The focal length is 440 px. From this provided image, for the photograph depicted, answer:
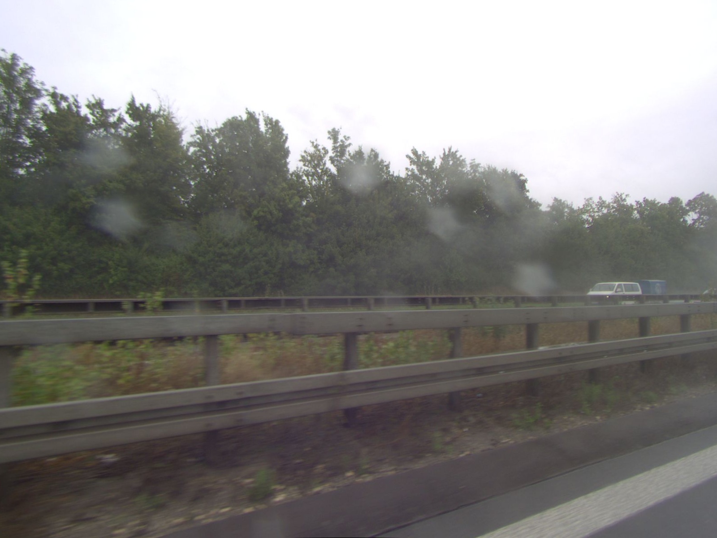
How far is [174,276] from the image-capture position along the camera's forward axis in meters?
26.7

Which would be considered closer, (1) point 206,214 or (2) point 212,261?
(2) point 212,261

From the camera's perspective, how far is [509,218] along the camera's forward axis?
4494 cm

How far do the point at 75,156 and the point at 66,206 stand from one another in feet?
9.10

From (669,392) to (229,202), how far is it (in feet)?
95.9

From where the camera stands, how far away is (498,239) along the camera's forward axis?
140 ft

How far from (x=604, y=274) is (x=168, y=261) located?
149 feet

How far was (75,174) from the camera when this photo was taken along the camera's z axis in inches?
960

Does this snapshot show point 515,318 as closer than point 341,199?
Yes

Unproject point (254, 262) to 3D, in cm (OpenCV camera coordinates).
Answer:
(-664, -38, 2796)

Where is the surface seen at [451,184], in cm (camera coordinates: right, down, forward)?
(838, -731, 4025)

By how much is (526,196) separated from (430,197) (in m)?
12.5

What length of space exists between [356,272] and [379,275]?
234 cm

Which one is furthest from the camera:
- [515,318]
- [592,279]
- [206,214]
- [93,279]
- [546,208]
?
[546,208]

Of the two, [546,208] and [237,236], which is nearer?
[237,236]

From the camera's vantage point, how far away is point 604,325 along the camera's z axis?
25.6 ft

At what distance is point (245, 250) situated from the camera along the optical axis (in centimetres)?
2757

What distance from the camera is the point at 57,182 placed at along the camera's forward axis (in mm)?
25077

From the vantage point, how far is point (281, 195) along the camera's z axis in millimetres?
29777

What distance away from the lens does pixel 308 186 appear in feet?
122

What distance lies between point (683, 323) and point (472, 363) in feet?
18.6

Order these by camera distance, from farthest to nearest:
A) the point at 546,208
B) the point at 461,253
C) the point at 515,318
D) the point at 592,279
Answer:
the point at 546,208 > the point at 592,279 > the point at 461,253 > the point at 515,318

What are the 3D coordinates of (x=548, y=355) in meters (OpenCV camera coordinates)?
(2.20, 0.96, 5.16)
